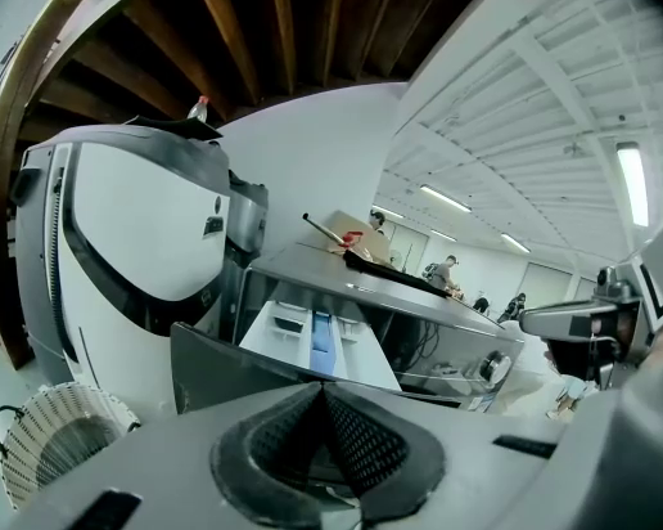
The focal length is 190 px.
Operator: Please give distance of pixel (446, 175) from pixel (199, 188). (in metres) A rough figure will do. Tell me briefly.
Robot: My estimate is 3.6 m.
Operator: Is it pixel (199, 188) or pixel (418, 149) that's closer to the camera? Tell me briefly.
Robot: pixel (199, 188)
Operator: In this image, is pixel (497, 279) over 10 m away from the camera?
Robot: no
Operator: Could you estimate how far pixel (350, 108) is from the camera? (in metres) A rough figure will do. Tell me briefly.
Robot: Roughly 1.4 m from the viewpoint.
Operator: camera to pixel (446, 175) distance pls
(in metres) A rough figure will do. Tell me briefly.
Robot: Approximately 2.9 m.
